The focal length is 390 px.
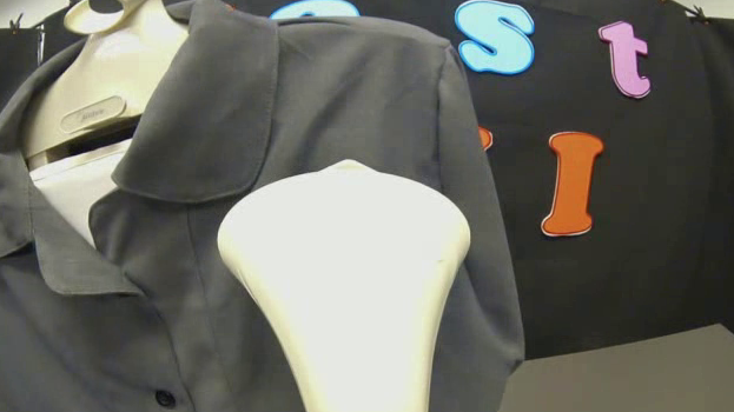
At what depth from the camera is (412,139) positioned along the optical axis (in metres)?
0.227

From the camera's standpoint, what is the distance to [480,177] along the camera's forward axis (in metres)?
0.229

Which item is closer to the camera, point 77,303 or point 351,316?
point 351,316

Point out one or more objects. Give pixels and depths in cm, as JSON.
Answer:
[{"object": "pale mannequin torso", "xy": [111, 84], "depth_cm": 19.5}, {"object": "grey button-up shirt", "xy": [130, 336], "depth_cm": 20.6}, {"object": "cream-white garment steamer", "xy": [352, 336], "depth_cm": 11.4}]

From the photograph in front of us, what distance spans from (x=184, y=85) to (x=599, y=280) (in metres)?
1.224

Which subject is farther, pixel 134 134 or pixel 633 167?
pixel 633 167

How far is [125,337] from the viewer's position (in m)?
0.205

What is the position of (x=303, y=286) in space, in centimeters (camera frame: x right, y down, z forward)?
(-2.1, 2.9, 12.1)

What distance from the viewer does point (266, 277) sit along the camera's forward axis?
0.410 feet

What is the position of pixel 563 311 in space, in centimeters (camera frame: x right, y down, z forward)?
(61.5, 34.2, 104.6)

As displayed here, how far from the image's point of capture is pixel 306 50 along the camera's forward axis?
210mm

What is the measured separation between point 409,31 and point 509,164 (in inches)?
30.99

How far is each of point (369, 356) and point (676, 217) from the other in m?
1.345

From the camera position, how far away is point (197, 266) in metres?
0.210

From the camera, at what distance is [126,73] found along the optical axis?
7.69 inches

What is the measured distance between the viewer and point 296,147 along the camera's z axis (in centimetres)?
21.0

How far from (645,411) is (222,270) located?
1.710 ft
